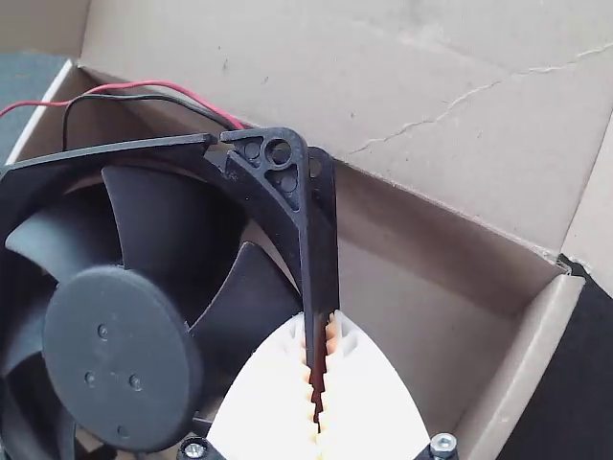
Distance of point (353,80) from camera < 20 centimeters? Reply YES or NO.
Answer:
YES
How far is point (579,44) from point (353,80)?
Answer:
5.3 centimeters
Can you tell how far point (367,81) is from the camera?
Answer:
11.3 centimeters
How distant is point (242,96) from point (586,114)?
Answer:
8.4 centimeters
How far off is point (242,96) from whoever took this picture?
Answer:
12.9 centimeters
i need the depth for point (586,114)
Answer:
9.2 centimeters
What's the length of the vector from point (367,81) to point (182,115)?
Answer:
7.0 centimeters
Tell me the distance from the viewpoint to point (337,69).
Answer:
11.6 centimeters
